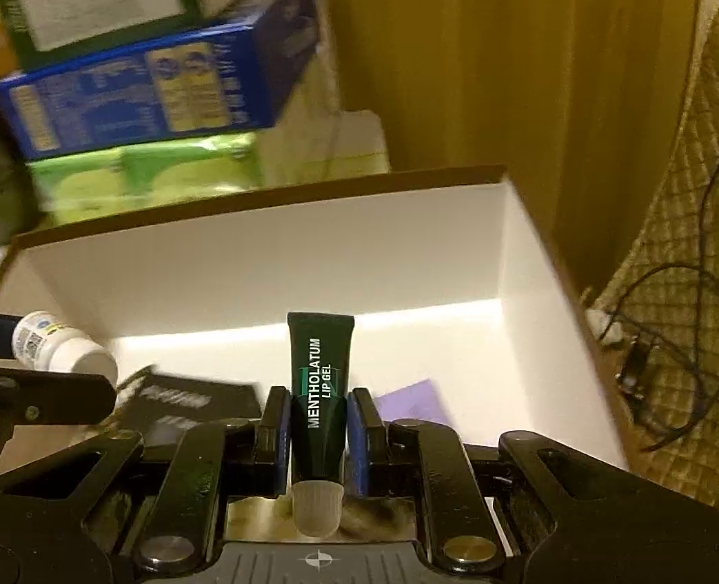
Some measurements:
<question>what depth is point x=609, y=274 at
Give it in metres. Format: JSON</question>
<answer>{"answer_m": 0.837}</answer>
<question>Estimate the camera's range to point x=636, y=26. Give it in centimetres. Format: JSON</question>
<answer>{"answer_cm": 53.6}</answer>
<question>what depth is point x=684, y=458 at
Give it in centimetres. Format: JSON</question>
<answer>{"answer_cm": 55.4}</answer>
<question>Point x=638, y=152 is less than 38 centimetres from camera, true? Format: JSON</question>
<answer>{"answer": false}</answer>
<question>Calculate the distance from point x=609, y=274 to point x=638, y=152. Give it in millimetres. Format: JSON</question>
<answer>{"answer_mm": 242}</answer>
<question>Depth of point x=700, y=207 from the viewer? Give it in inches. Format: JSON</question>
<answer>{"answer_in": 20.7}</answer>
